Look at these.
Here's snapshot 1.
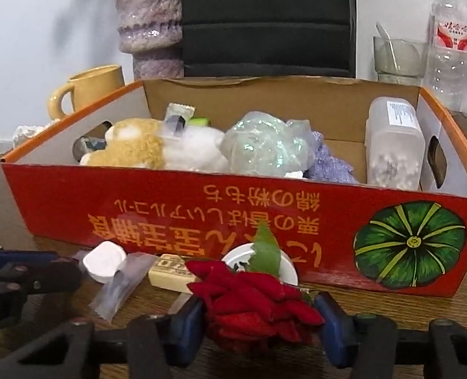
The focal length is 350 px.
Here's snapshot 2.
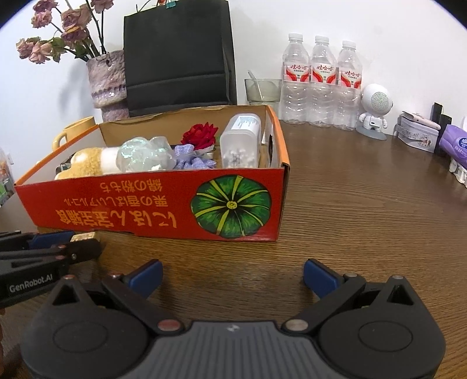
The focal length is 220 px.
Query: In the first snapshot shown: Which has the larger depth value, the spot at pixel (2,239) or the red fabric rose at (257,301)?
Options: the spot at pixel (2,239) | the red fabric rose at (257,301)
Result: the spot at pixel (2,239)
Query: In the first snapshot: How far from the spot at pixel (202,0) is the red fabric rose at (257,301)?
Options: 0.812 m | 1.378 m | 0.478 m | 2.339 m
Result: 0.478 m
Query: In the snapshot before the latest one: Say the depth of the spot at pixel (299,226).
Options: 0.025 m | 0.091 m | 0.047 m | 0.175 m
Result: 0.175 m
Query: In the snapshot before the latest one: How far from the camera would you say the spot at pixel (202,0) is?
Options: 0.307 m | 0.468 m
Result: 0.468 m
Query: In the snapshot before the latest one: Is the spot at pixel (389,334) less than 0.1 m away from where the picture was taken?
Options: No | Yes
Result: Yes
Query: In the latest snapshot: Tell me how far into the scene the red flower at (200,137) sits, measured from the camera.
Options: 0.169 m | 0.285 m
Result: 0.285 m
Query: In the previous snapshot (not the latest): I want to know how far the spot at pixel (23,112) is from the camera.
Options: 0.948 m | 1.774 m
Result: 0.948 m
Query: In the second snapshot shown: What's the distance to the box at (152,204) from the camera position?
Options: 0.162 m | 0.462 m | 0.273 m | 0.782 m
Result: 0.162 m
